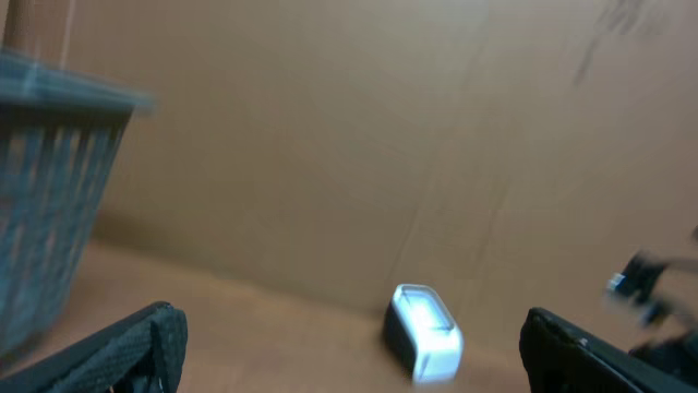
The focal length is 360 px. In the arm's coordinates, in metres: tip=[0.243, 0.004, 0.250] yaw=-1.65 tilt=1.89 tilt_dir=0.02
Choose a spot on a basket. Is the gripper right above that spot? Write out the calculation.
Basket: at (63, 114)
Going straight down, the gripper lands: below the picture
Error right in the picture ≈ -0.218 m
Error up in the picture ≈ 0.167 m
Picture right, in the arm's axes = (cos(yaw), sin(yaw)) = (cos(-1.65), sin(-1.65)) = (-0.079, -0.997)
Picture up, in the arm's axes = (-sin(yaw), cos(yaw)) = (0.997, -0.079)
Move = error right × picture right + error up × picture up = -0.218 × (-0.079, -0.997) + 0.167 × (0.997, -0.079) = (0.184, 0.204) m
Goal = tip + move = (0.243, 0.004) + (0.184, 0.204) = (0.427, 0.208) m
Length of the move = √(0.184² + 0.204²) = 0.275 m
Lined up (within 0.02 m)? 0.275 ≥ 0.02, so no
